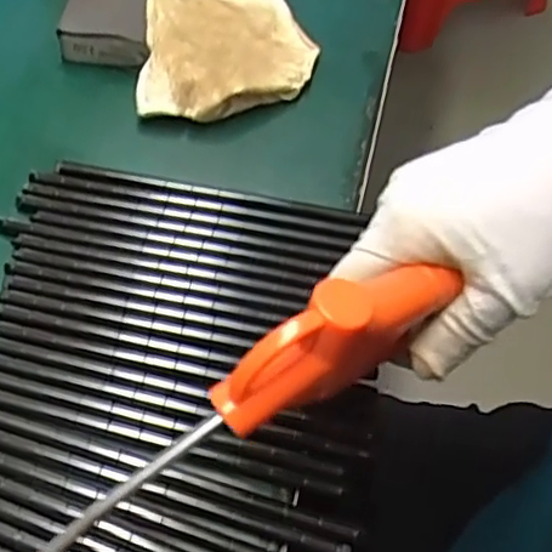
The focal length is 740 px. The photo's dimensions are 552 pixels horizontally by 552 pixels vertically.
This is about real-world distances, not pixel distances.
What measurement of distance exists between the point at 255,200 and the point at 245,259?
3.7cm

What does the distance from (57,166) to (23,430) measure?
0.473ft

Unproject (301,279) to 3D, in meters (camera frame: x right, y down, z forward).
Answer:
(0.011, 0.002, 0.354)

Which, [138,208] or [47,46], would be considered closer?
[138,208]

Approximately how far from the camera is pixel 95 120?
404mm

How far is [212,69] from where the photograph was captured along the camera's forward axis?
0.40m

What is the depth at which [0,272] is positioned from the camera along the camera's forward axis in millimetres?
341

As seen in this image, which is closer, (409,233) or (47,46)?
(409,233)

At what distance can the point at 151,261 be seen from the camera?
35.3cm

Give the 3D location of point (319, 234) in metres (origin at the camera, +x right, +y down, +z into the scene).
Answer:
(0.020, -0.020, 0.370)

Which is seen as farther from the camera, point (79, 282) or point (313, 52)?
point (313, 52)

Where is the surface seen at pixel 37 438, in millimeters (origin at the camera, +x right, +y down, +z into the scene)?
(-100, 68, 299)

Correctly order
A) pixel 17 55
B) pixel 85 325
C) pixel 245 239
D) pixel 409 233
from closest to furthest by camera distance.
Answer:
pixel 409 233, pixel 85 325, pixel 245 239, pixel 17 55

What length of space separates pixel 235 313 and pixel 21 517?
128 millimetres

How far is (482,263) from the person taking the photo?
0.873 ft

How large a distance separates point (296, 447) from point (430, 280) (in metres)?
0.09

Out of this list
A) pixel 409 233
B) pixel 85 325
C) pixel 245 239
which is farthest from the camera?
pixel 245 239

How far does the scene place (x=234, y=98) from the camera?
0.40 meters

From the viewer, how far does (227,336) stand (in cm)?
33.5

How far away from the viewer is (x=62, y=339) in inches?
12.76

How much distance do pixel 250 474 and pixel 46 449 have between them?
3.32 inches

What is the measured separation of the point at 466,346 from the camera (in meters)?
0.28

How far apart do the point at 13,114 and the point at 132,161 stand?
0.266 feet
